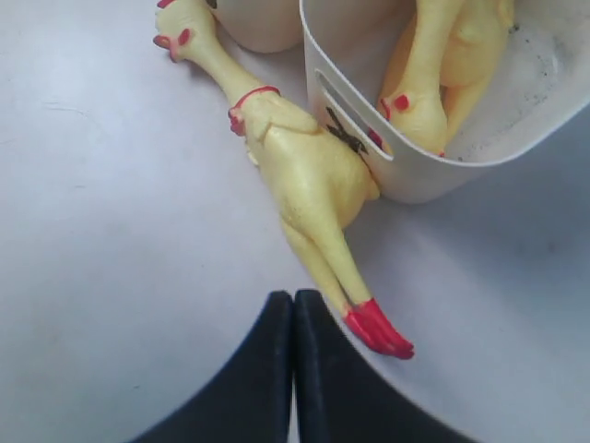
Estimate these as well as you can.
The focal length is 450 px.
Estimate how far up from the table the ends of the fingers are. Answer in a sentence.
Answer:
The drop is 26.2 cm.
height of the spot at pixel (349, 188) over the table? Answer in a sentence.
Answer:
Its height is 7.1 cm.
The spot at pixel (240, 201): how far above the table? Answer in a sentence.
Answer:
It's 0.0 cm up.
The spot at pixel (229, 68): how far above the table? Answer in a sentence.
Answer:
Its height is 4.5 cm.
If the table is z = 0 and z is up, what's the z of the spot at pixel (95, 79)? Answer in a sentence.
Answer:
It's 0.0 cm up.
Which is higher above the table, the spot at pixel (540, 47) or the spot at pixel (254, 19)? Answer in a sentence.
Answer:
The spot at pixel (254, 19) is higher.
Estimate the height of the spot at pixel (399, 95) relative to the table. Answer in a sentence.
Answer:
Its height is 6.8 cm.
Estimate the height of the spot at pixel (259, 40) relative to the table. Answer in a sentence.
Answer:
Its height is 3.2 cm.
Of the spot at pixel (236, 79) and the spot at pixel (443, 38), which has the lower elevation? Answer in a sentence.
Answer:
It's the spot at pixel (236, 79).
